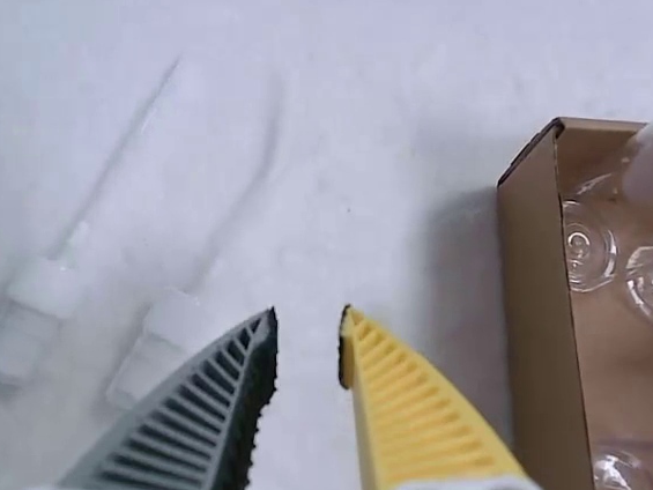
How far is the surface at (x=591, y=488) from where the picture was taken? Give it in cm. Just the number. Answer: 14.3
what is distance of the surface at (x=12, y=89) to the camera
Give it in cm. Just the number. Answer: 22.3
is the surface at (x=388, y=24) nearer to camera compared to the surface at (x=262, y=344)
Return a boolean. Answer: False
What depth does the camera see the surface at (x=609, y=138) at? Give it in cm. Just the number. Answer: 19.3
Give an estimate of the distance between the surface at (x=503, y=298) and the surface at (x=388, y=24). Give it in cm. Just the number. Answer: 14.4
From this vantage point, how far off is the surface at (x=261, y=46)? Give it in cm. Just the number. Answer: 24.7
